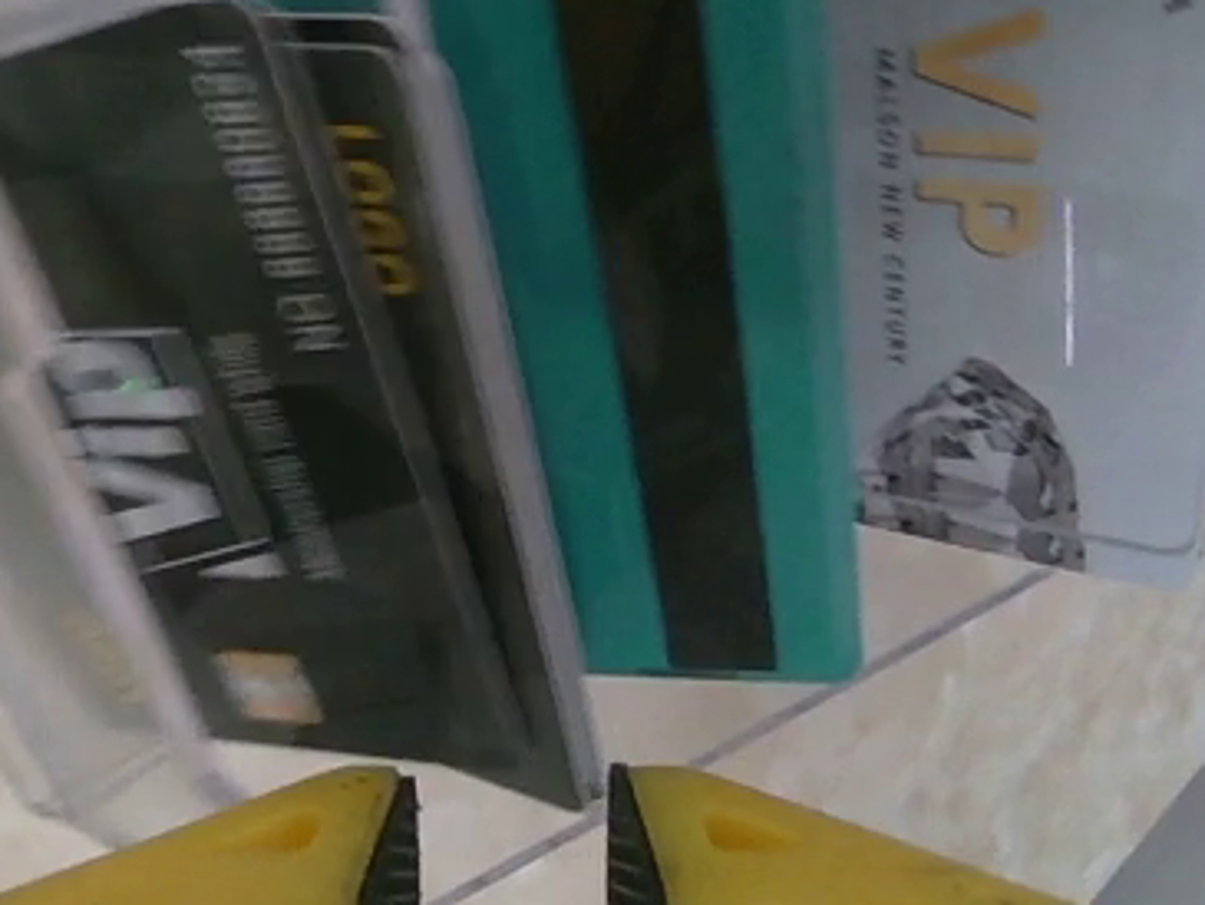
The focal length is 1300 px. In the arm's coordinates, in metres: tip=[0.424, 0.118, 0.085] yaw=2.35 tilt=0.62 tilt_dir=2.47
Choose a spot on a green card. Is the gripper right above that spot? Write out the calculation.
Green card: pixel (658, 289)
Spot straight below the gripper: (254, 566)
Gap right in the picture ≈ 0.034 m
Gap up in the picture ≈ 0.026 m
Picture right, in the arm's axes = (cos(yaw), sin(yaw)) = (cos(2.35), sin(2.35)) = (-0.703, 0.711)
Picture up, in the arm's axes = (-sin(yaw), cos(yaw)) = (-0.711, -0.703)
Move = gap right · picture right + gap up · picture up = 0.034 · (-0.703, 0.711) + 0.026 · (-0.711, -0.703) = (-0.042, 0.006) m
New position = tip + move = (0.424, 0.118) + (-0.042, 0.006) = (0.382, 0.124) m
Distance to move = √((-0.042)² + 0.006²) = 0.042 m
Lined up (within 0.02 m)? 0.042 ≥ 0.02, so no
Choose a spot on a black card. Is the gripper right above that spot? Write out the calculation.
Black card: pixel (249, 424)
Spot straight below the gripper: (254, 566)
Gap right in the picture ≈ -0.001 m
Gap up in the picture ≈ 0.016 m
Picture right, in the arm's axes = (cos(yaw), sin(yaw)) = (cos(2.35), sin(2.35)) = (-0.703, 0.711)
Picture up, in the arm's axes = (-sin(yaw), cos(yaw)) = (-0.711, -0.703)
Move = gap right · picture right + gap up · picture up = -0.001 · (-0.703, 0.711) + 0.016 · (-0.711, -0.703) = (-0.011, -0.012) m
New position = tip + move = (0.424, 0.118) + (-0.011, -0.012) = (0.413, 0.106) m
Distance to move = √((-0.011)² + (-0.012)²) = 0.016 m
Lined up (within 0.02 m)? 0.016 < 0.02, so yes
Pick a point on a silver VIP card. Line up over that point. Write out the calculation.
Silver VIP card: pixel (1041, 156)
Spot straight below the gripper: (254, 566)
Gap right in the picture ≈ 0.073 m
Gap up in the picture ≈ 0.037 m
Picture right, in the arm's axes = (cos(yaw), sin(yaw)) = (cos(2.35), sin(2.35)) = (-0.703, 0.711)
Picture up, in the arm's axes = (-sin(yaw), cos(yaw)) = (-0.711, -0.703)
Move = gap right · picture right + gap up · picture up = 0.073 · (-0.703, 0.711) + 0.037 · (-0.711, -0.703) = (-0.078, 0.026) m
New position = tip + move = (0.424, 0.118) + (-0.078, 0.026) = (0.346, 0.144) m
Distance to move = √((-0.078)² + 0.026²) = 0.082 m
Already lined up (within 0.02 m)? 0.082 ≥ 0.02, so no
